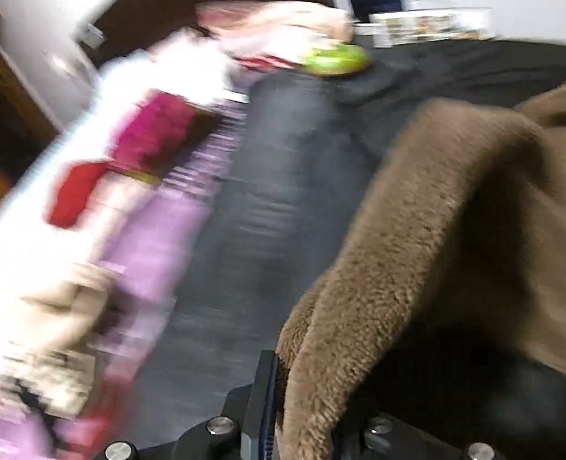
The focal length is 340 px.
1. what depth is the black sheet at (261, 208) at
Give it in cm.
28.8 cm.
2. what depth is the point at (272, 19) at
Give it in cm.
96.6 cm.
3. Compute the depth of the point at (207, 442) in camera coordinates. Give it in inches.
2.5 in.
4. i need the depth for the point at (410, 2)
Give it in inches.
27.9 in.
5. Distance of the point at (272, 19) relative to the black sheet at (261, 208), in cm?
96.9 cm.
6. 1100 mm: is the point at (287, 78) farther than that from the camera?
No.
